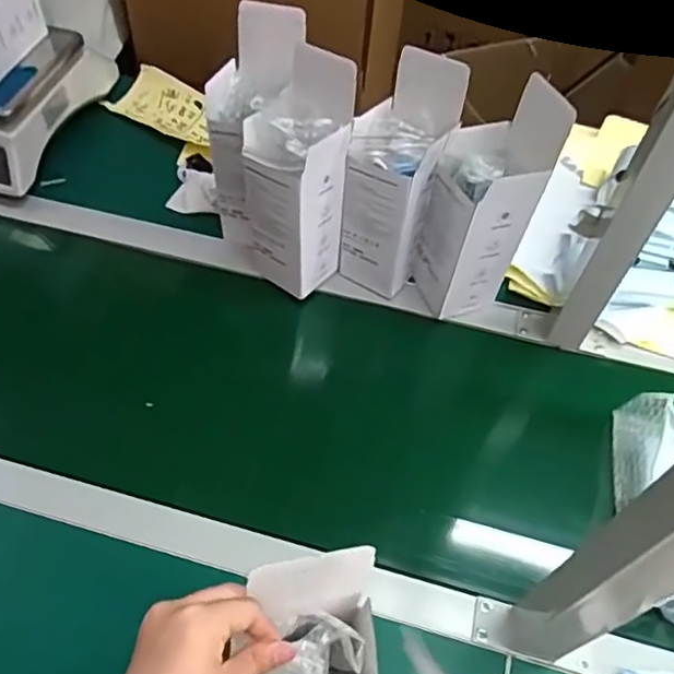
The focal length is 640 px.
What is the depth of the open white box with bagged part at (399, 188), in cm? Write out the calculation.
Endpoints: (430, 51), (354, 282)
True size ≈ 25.4 cm
Apparent size = √((430 − 354)² + (282 − 51)²) = 243 px
Distance from the camera = focal length × true size / apparent size = 640 × 25.4 / 243 = 66.9 cm
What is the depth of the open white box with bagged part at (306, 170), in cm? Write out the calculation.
Endpoints: (305, 42), (279, 287)
True size ≈ 25.8 cm
Apparent size = √((305 − 279)² + (287 − 42)²) = 246 px
Distance from the camera = focal length × true size / apparent size = 640 × 25.8 / 246 = 67.1 cm
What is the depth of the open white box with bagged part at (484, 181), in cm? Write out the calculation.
Endpoints: (541, 74), (431, 313)
True size ≈ 26.8 cm
Apparent size = √((541 − 431)² + (313 − 74)²) = 263 px
Distance from the camera = focal length × true size / apparent size = 640 × 26.8 / 263 = 65.2 cm
